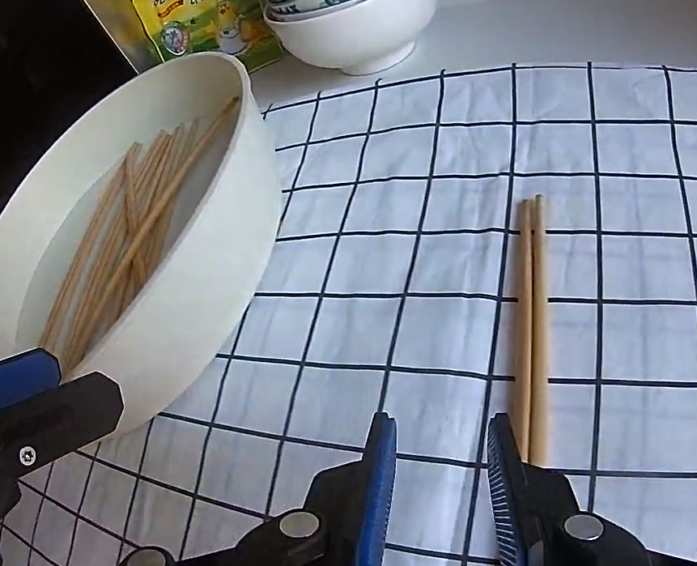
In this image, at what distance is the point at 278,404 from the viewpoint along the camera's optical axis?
0.795ft

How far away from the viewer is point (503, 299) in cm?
22.3

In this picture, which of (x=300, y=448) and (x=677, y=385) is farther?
(x=300, y=448)

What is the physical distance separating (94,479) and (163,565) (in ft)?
0.83

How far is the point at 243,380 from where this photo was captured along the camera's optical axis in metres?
0.26

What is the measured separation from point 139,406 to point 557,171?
0.841 ft

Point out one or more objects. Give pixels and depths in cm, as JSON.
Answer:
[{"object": "checked cloth", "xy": [680, 292], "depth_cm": 18.9}]

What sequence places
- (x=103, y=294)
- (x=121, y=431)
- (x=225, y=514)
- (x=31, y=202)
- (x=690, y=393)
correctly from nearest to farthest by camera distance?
(x=690, y=393) → (x=225, y=514) → (x=121, y=431) → (x=103, y=294) → (x=31, y=202)

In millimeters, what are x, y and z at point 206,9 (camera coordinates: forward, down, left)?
(420, -264, 149)

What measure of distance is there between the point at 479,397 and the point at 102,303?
228 millimetres

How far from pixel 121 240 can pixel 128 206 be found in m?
0.03

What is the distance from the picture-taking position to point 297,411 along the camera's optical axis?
236 millimetres

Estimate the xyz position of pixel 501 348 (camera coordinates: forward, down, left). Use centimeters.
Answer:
(21.1, 2.9, -6.7)

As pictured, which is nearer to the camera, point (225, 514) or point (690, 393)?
point (690, 393)

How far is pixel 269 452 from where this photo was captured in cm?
23.0

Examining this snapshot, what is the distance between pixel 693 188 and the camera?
0.21 meters

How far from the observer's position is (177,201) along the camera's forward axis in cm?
33.3

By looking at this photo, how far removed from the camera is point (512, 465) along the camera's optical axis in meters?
0.09
